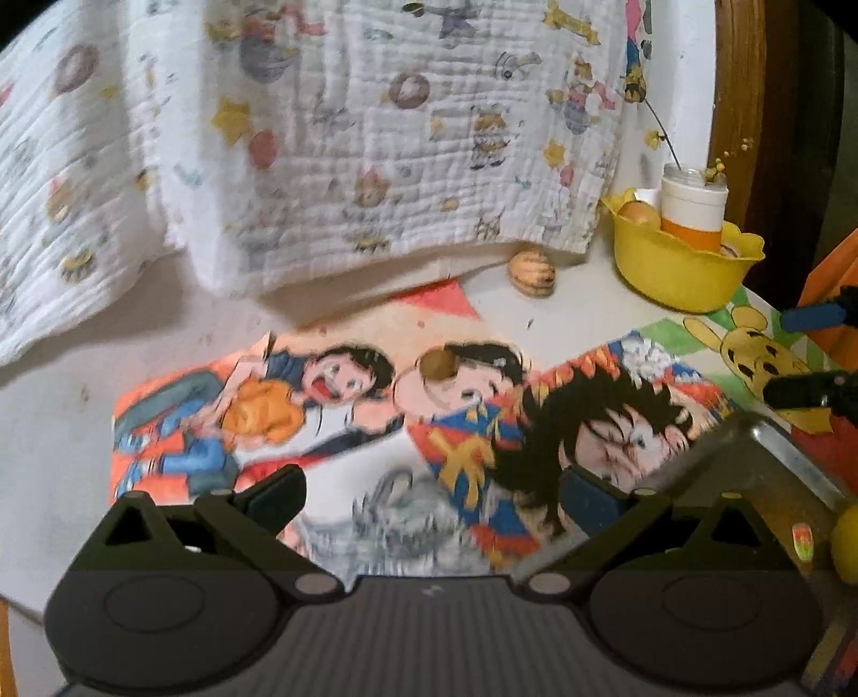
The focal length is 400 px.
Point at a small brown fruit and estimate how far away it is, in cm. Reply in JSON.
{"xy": [437, 363], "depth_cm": 31.9}
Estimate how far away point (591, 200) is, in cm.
40.2
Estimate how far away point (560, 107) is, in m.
0.314
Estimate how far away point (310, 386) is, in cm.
32.4
